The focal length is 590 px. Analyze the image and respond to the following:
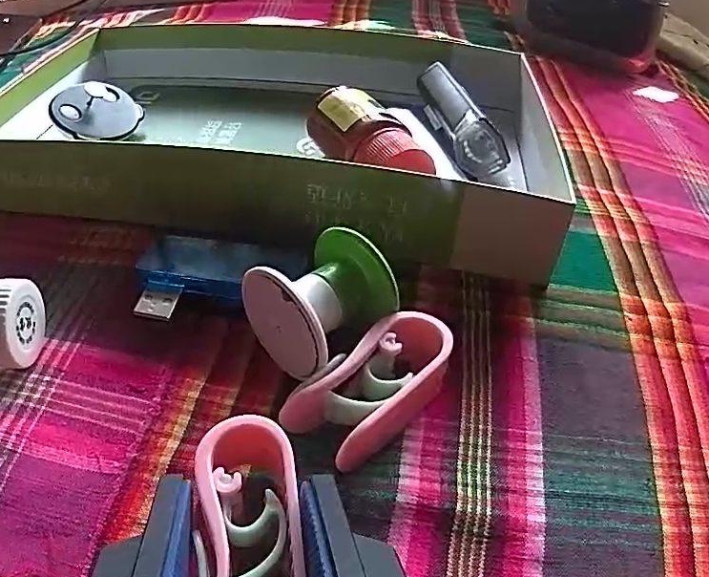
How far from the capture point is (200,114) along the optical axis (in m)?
0.279

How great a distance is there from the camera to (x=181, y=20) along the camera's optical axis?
0.423 meters

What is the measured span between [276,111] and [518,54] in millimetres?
131

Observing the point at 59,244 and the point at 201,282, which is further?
the point at 59,244

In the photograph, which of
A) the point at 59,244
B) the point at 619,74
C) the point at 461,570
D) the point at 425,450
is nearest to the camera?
the point at 461,570

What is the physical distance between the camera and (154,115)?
278 mm

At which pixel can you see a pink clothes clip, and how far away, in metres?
(243, 516), 0.116 metres

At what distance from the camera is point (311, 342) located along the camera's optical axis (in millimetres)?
145

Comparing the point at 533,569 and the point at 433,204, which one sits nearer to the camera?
the point at 533,569

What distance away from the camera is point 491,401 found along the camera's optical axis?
16.2 centimetres

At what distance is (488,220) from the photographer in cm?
18.7

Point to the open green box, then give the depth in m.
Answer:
(261, 202), 0.195 m

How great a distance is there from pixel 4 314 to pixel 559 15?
410 mm

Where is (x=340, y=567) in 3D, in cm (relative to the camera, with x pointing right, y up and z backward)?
(-0.1, -4.2, -8.3)

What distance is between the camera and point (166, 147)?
7.26 inches

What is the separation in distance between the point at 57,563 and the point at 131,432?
4.1 centimetres

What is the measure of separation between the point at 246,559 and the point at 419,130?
0.652 feet

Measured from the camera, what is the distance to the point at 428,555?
0.126 meters

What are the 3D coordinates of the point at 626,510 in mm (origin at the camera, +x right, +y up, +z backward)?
(75, -56, -138)
